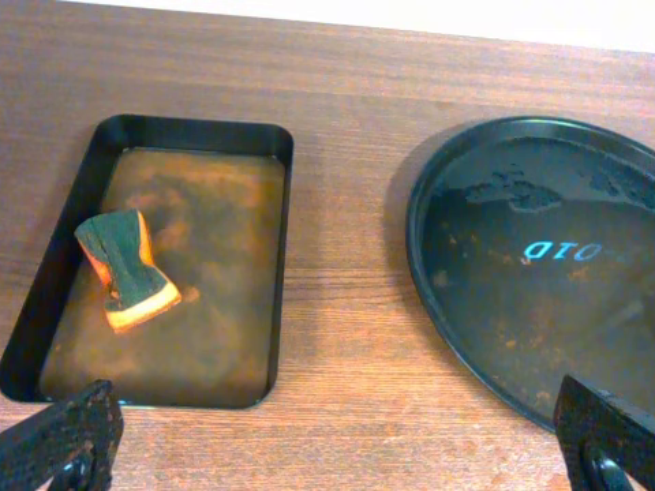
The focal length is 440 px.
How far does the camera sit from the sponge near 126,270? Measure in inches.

13.8 inches

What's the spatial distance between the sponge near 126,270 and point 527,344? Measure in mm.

338 millimetres

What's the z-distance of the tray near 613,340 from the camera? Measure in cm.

38.6 centimetres

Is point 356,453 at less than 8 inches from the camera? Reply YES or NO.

NO

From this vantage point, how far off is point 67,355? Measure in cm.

34.3 centimetres

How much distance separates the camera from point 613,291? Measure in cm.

41.3 centimetres

